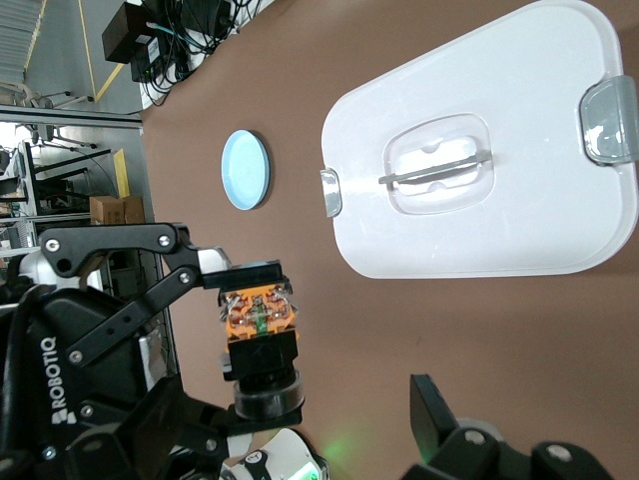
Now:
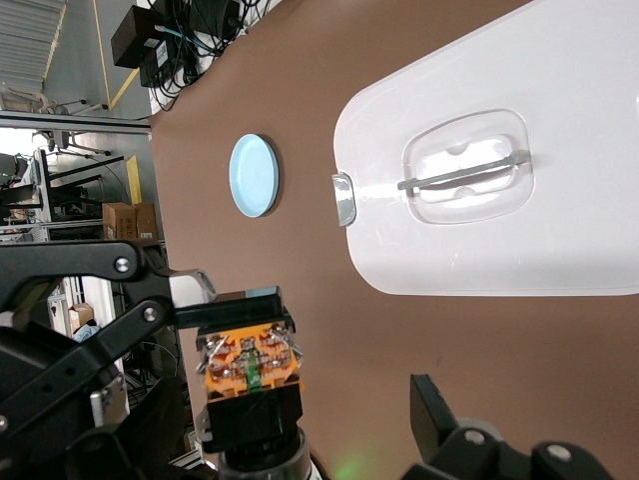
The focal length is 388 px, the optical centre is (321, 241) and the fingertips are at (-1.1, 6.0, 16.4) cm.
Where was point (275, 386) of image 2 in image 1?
[277, 331]
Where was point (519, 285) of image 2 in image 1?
[484, 267]
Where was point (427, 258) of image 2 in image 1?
[405, 245]
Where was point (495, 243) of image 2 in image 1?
[463, 231]
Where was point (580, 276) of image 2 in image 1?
[533, 258]
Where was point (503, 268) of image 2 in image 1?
[470, 253]
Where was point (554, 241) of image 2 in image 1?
[511, 228]
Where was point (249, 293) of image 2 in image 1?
[256, 264]
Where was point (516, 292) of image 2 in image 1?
[481, 273]
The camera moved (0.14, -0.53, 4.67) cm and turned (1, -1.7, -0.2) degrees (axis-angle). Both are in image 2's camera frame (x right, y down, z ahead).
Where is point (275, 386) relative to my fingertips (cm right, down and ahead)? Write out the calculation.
Match in image 1: (277, 331)
Lens distortion: small
Corrected for the turn = (277, 331) rotated by (-1, 1.7, 0.2) degrees = (288, 338)
Parallax in y = 338 - 386 = -48 px
Pixels from centre = 338 - 241 = 97 px
Depth = (focal length · move down - pixels from centre · move ahead) / parallax = (388 · (-0.53) - 97 · 4.67) / (-48) = (-205.64 - 452.99) / (-48) = -658.63 / (-48) = 13.7 cm
Right of the camera = (x - centre x) · depth / focal length = (275 - 321) · 13.7 / 388 = -1.6 cm
Down from the camera = (y - centre y) · depth / focal length = (386 - 241) · 13.7 / 388 = 5.1 cm
Offset = (right, down, depth) - fingertips = (-1.6, 5.1, 13.7) - (-1.1, 6.0, 16.4) = (-0.5, -0.9, -2.7) cm
Would the fingertips close on that exact spot? maybe
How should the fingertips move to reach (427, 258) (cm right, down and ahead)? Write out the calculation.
Match in image 1: (405, 245)
Lens distortion: small
Corrected for the turn = (405, 245) rotated by (-1, 1.7, 0.2) degrees = (417, 252)
Parallax in x = 417 - 427 = -10 px
Pixels from centre = 417 - 321 = 96 px
Depth = (focal length · move right - pixels from centre · move ahead) / parallax = (388 · 0.14 - 96 · 4.67) / (-10) = (54.32 - 448.32) / (-10) = -394 / (-10) = 39.4 cm
Right of the camera = (x - centre x) · depth / focal length = (427 - 321) · 39.4 / 388 = 10.8 cm
Down from the camera = (y - centre y) · depth / focal length = (258 - 241) · 39.4 / 388 = 1.7 cm
Offset = (right, down, depth) - fingertips = (10.8, 1.7, 39.4) - (-1.1, 6.0, 16.4) = (11.9, -4.3, 23.0) cm
Would the fingertips close on that exact spot? no
